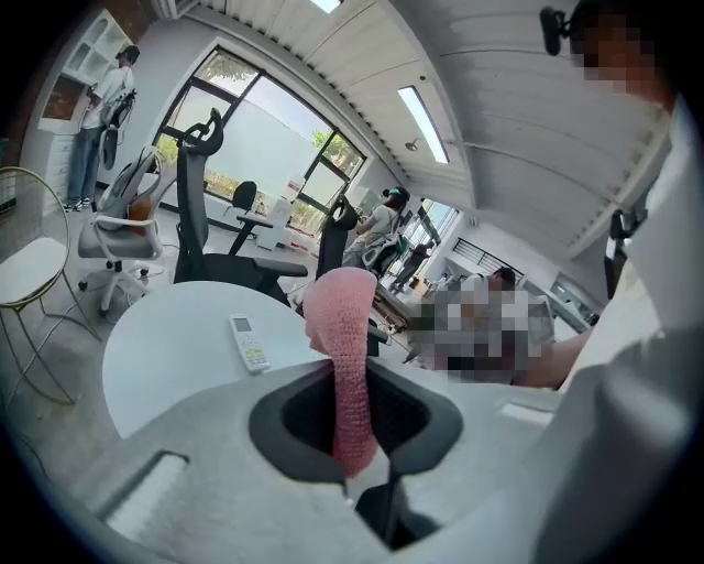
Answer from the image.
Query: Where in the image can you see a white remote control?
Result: <248, 342>
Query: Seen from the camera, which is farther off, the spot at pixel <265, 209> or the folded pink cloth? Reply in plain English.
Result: The spot at pixel <265, 209> is further.
